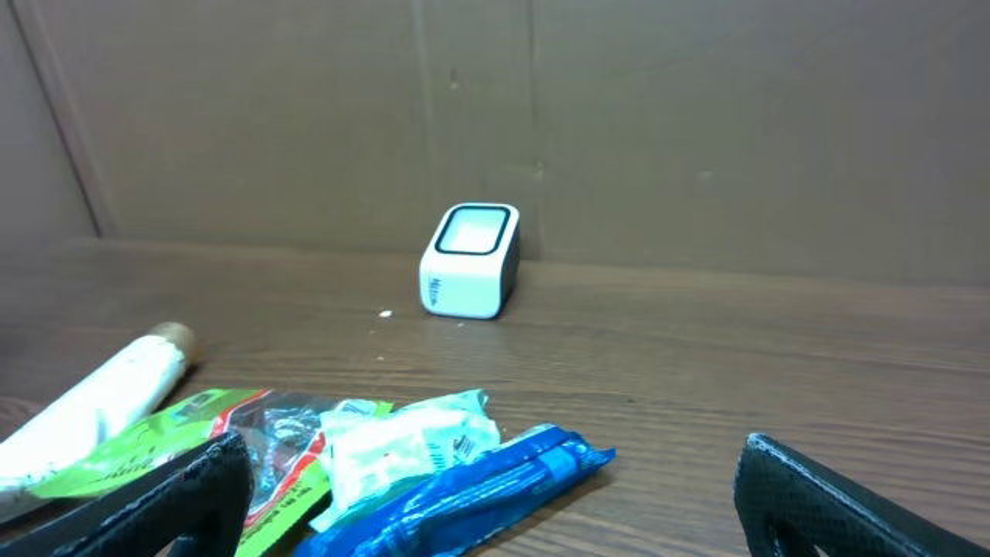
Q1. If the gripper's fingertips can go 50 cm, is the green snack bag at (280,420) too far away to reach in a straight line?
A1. No.

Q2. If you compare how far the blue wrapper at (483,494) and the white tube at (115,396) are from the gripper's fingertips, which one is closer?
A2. The blue wrapper.

